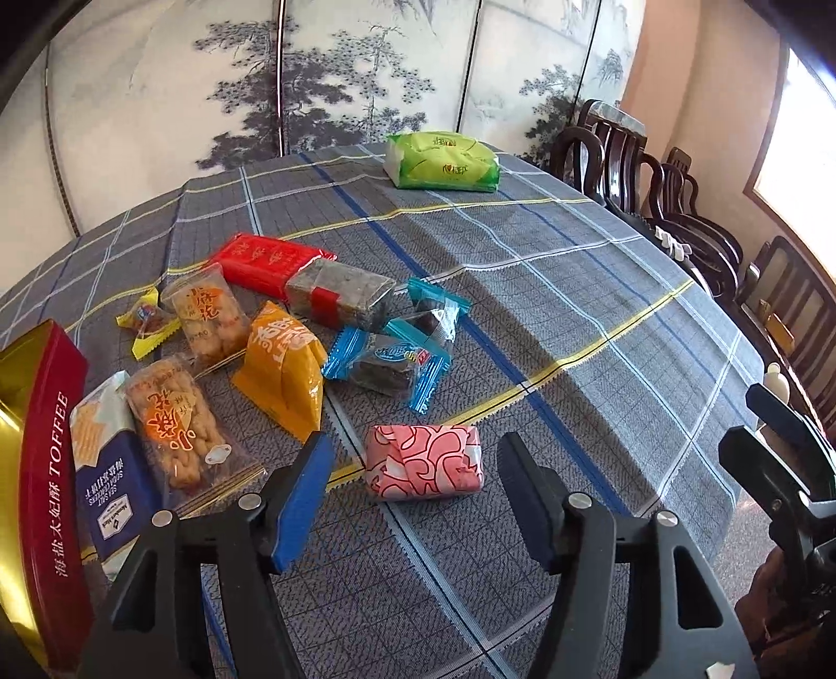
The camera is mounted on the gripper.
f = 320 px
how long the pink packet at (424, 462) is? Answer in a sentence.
Lengthwise, the pink packet at (424, 462) comes in at around 5.0cm.
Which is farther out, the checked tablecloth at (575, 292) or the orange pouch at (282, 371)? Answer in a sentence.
Given the checked tablecloth at (575, 292) and the orange pouch at (282, 371), the farther one from the lens is the checked tablecloth.
